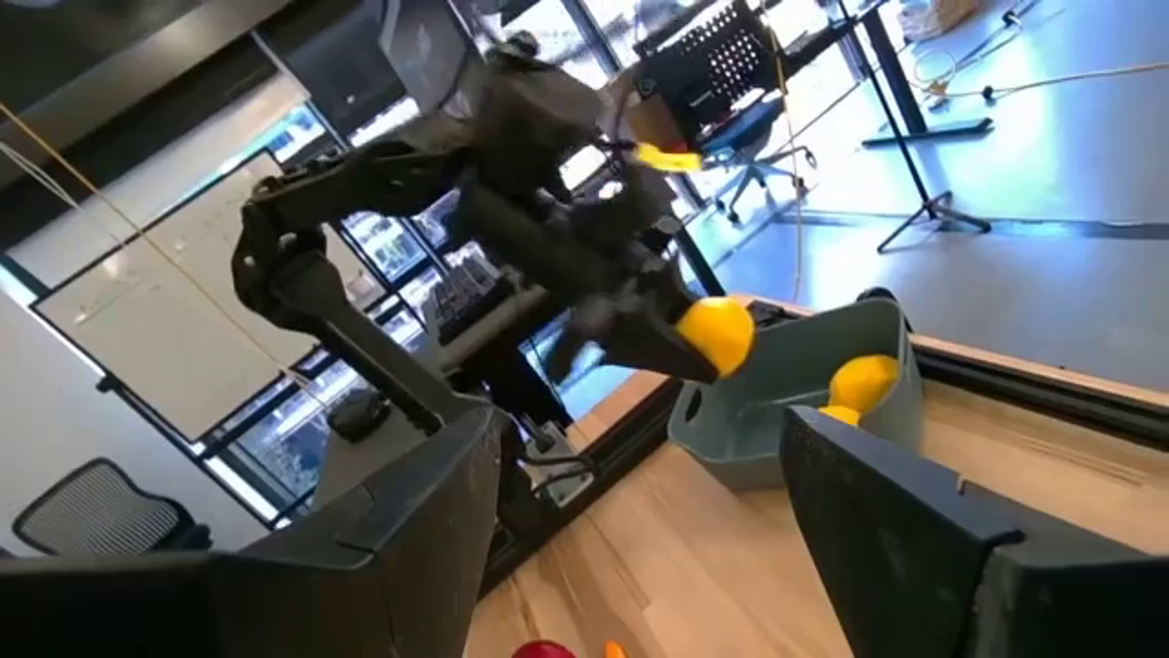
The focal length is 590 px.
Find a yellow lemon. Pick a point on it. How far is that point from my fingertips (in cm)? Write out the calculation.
Where the fingertips would meet: at (653, 429), depth ≈ 10.9 cm
Yellow lemon: at (716, 326), depth ≈ 39.4 cm
Forward = object depth - fingertip depth = 39.4 - 10.9 = 28.5 cm
Right of the fingertips ≈ 7.0 cm
Down from the fingertips ≈ -2.0 cm
Distance = √(forward² + right² + down²) = √(28.5² + 7.0² + (-2.0)²) = 29.4 cm
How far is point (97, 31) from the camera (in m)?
2.61
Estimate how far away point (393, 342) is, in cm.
59.3
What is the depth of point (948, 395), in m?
0.48
